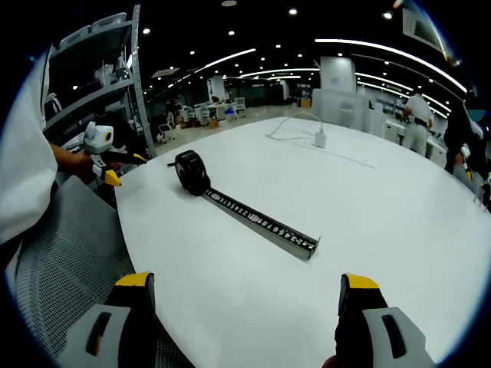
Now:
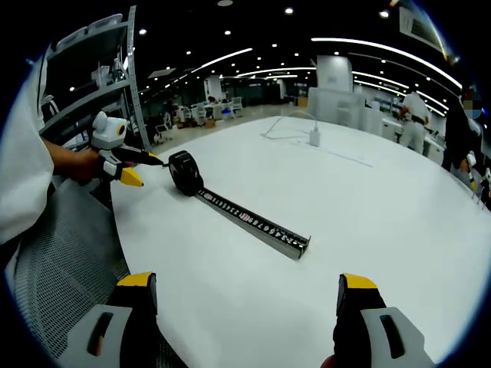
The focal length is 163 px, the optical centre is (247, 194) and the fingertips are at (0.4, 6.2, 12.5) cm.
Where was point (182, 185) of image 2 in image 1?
[189, 185]
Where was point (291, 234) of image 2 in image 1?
[301, 235]
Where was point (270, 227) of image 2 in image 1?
[279, 228]
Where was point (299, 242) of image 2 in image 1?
[308, 243]
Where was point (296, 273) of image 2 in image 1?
[302, 273]
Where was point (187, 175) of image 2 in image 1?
[194, 174]
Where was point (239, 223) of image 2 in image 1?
[248, 224]
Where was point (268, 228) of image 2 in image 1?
[277, 229]
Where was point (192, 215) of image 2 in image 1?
[198, 214]
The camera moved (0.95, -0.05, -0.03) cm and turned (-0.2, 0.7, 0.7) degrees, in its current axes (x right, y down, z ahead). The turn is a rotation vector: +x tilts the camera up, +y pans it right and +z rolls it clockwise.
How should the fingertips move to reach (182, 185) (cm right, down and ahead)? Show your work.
Match in image 1: (189, 185)
Lens distortion: small
With the camera's turn undone = (189, 185) rotated by (0.2, -0.7, -0.7) degrees = (187, 185)
Shift in x = 187 - 182 = 5 px, too small to triangulate
Depth by eye ≈ 32.1 cm
Right of the camera ≈ -13.5 cm
Down from the camera ≈ -1.8 cm
Offset = (right, down, depth) - fingertips = (-13.5, -1.8, 32.1) - (0.4, 6.2, 12.5) = (-13.9, -8.0, 19.6) cm
Between the fingers? no
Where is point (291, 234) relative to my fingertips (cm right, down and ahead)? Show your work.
Match in image 1: (301, 235)
Lens distortion: small
With the camera's turn undone = (301, 235) rotated by (0.2, -0.7, -0.7) degrees = (299, 234)
Shift in x = 299 - 291 = 8 px, too small to triangulate
Depth by eye ≈ 20.5 cm
Right of the camera ≈ 5.9 cm
Down from the camera ≈ 5.3 cm
Offset = (right, down, depth) - fingertips = (5.9, 5.3, 20.5) - (0.4, 6.2, 12.5) = (5.5, -0.9, 8.0) cm
Between the fingers? no
